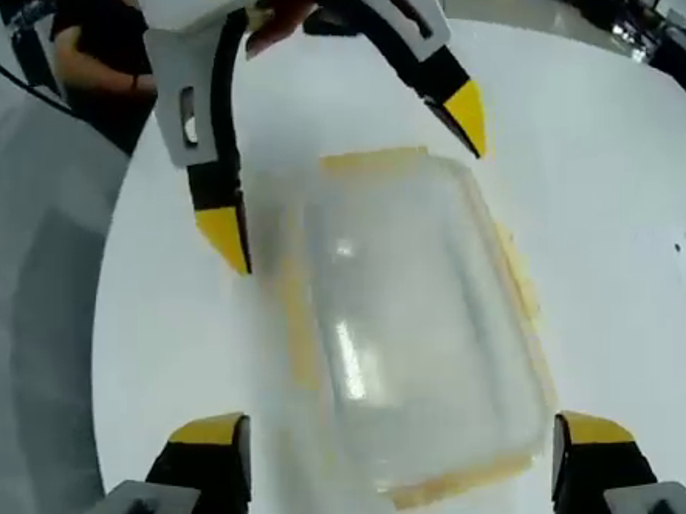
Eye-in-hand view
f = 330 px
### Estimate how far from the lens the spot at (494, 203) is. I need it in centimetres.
25 cm

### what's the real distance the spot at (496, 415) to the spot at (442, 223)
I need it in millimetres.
149 mm

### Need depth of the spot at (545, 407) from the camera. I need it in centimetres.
17 cm

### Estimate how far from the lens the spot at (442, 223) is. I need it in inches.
10 in

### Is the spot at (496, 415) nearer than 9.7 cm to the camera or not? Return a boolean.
false

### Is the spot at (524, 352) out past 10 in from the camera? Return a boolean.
false

